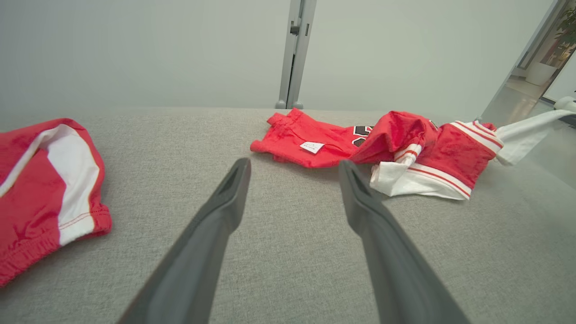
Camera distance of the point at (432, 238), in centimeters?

The camera sees the point at (432, 238) at a depth of 23.9 centimeters.

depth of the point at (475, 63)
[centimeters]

The z-distance from the camera to the point at (475, 63) is 90.0 centimeters.

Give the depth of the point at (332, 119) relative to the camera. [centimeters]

The point at (332, 119) lies at roughly 45.3 centimeters from the camera.

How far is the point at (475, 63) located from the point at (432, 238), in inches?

The real-world distance between the point at (475, 63) and the point at (432, 238) is approximately 40.8 inches.

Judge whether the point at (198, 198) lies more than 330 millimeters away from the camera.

No.

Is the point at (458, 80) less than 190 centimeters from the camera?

Yes.

